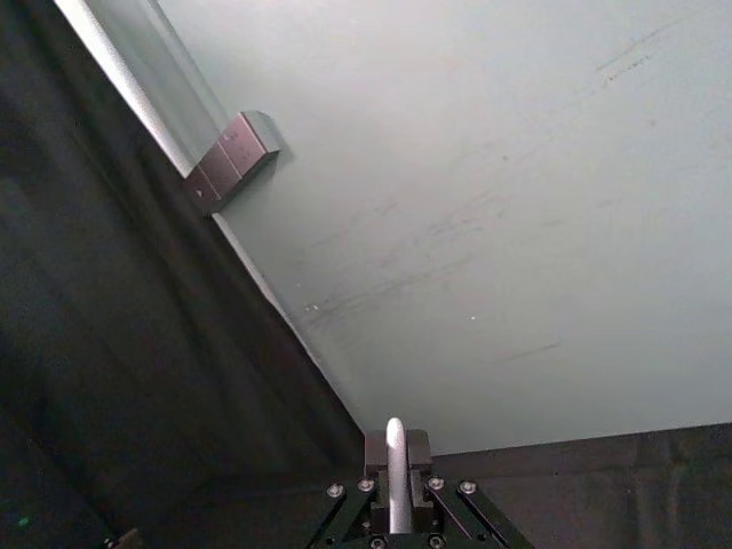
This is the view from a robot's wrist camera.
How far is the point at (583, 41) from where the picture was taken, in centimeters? 53 cm
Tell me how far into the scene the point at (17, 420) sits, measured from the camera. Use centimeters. 76 cm
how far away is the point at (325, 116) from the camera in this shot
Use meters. 0.75 m
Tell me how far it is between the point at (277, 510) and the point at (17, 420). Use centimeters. 49 cm
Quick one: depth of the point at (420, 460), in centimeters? 14 cm
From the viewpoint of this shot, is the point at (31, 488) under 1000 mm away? Yes
